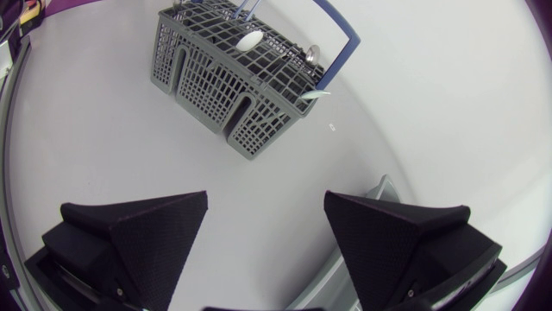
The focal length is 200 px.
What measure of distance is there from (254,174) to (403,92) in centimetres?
56.0

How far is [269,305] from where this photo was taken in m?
0.189

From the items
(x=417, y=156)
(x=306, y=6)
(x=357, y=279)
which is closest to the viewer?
(x=357, y=279)

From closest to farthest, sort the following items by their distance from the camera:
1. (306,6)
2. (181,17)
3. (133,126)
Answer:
(181,17) → (133,126) → (306,6)

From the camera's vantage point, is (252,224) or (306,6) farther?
(306,6)

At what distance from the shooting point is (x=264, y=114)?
219 mm

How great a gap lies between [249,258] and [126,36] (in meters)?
0.440

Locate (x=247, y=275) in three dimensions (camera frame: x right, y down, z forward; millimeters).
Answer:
(-26, 156, 199)

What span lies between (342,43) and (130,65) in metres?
0.654

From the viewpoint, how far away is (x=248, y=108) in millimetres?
217

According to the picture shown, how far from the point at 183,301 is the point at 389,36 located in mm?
786

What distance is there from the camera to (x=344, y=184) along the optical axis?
0.369 meters

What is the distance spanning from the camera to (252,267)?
208 mm

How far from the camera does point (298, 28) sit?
2.293 ft

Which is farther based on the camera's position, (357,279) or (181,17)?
(181,17)

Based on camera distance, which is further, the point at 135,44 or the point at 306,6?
the point at 306,6

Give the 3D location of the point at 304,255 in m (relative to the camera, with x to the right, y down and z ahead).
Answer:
(0.052, 0.158, 0.250)

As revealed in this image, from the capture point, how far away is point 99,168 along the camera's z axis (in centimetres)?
16.7

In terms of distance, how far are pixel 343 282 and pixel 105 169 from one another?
1.246ft

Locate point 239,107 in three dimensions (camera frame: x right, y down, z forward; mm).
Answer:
(-35, -46, 232)

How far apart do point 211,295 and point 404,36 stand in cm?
76.5

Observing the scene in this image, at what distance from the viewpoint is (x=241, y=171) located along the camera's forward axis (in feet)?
0.880

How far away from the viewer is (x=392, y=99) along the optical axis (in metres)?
0.547
